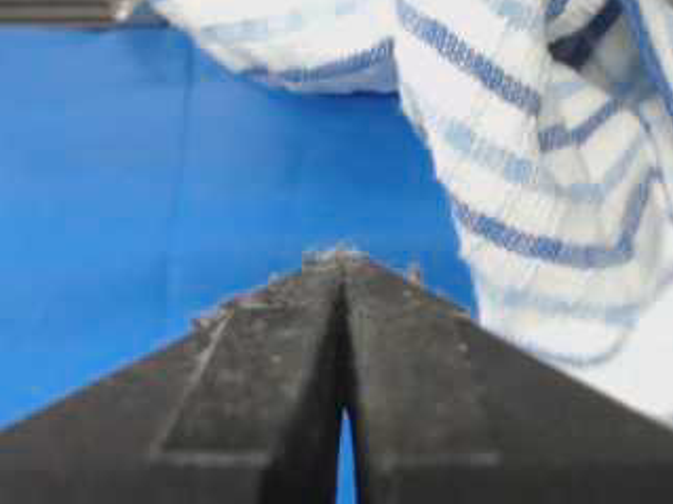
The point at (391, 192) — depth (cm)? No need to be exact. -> 67 centimetres
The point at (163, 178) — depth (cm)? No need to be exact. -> 68 centimetres
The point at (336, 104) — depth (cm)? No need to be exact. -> 73 centimetres
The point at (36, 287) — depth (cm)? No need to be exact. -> 61 centimetres
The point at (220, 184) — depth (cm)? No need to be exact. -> 68 centimetres
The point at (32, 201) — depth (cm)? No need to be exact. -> 67 centimetres
